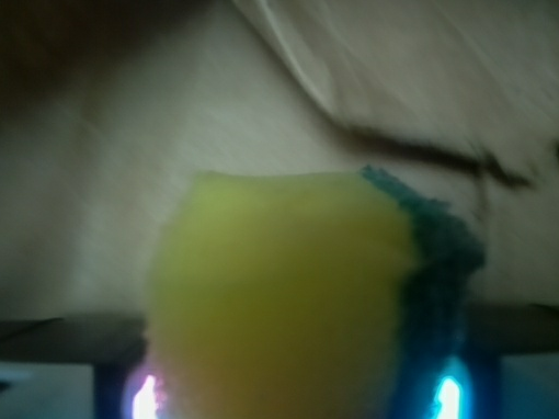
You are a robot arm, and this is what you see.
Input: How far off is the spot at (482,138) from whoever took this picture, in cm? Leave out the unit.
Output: 6.6
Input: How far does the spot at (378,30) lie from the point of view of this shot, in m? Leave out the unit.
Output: 0.068
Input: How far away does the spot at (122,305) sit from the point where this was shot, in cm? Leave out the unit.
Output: 6.1
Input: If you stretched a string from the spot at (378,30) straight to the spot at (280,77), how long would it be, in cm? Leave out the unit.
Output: 2.1
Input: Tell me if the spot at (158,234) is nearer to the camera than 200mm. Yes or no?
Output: Yes
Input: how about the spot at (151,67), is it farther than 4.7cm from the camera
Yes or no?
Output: Yes
